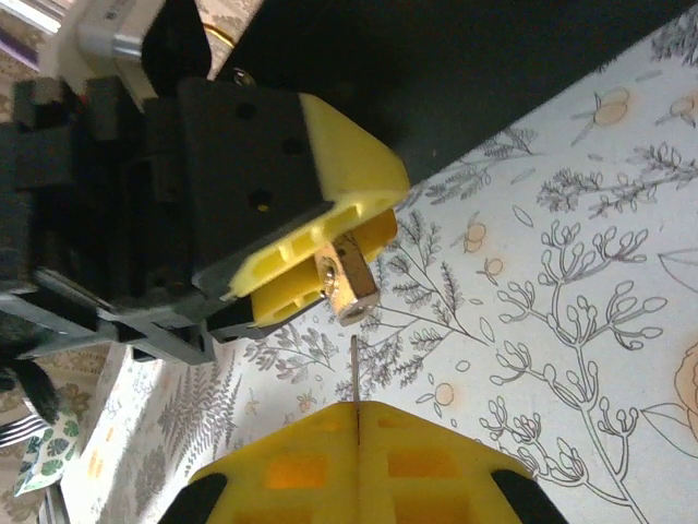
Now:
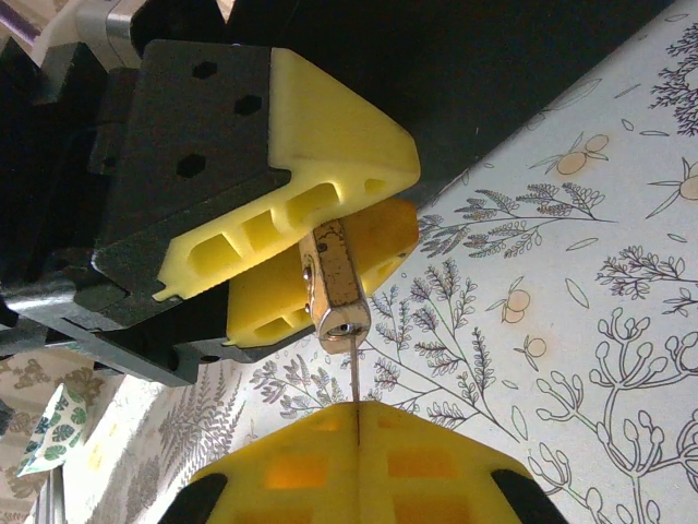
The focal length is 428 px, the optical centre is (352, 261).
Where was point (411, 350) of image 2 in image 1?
[390, 294]
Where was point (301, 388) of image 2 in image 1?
[294, 349]
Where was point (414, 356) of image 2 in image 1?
[393, 297]
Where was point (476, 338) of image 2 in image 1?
[444, 271]
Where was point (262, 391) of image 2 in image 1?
[256, 361]
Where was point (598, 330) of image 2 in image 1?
[541, 242]
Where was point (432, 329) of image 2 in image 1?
[406, 271]
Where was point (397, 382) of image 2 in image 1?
[380, 323]
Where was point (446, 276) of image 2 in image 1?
[413, 225]
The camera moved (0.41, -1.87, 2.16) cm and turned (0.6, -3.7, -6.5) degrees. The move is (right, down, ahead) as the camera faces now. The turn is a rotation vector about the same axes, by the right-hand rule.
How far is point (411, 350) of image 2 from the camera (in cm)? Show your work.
Match in image 1: (390, 294)
Lens distortion: small
Without the rotation = (390, 294) rotated by (-0.6, 3.7, 6.5) degrees = (414, 304)
Parallax in y = 304 - 350 = -46 px
Pixels from centre = 304 - 261 = 43 px
Depth = (focal length * move down - pixels from centre * move ahead) / parallax = (428 * (-1.87) - 43 * 2.16) / (-46) = (-800.36 - 92.88) / (-46) = -893.24 / (-46) = 19.4 cm
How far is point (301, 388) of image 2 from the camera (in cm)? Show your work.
Match in image 1: (294, 349)
Lens distortion: small
Without the rotation = (294, 349) rotated by (-0.6, 3.7, 6.5) degrees = (312, 347)
Parallax in y = 347 - 388 = -41 px
Pixels from centre = 347 - 261 = 86 px
Depth = (focal length * move down - pixels from centre * move ahead) / parallax = (428 * (-1.87) - 86 * 2.16) / (-41) = (-800.36 - 185.76) / (-41) = -986.12 / (-41) = 24.1 cm
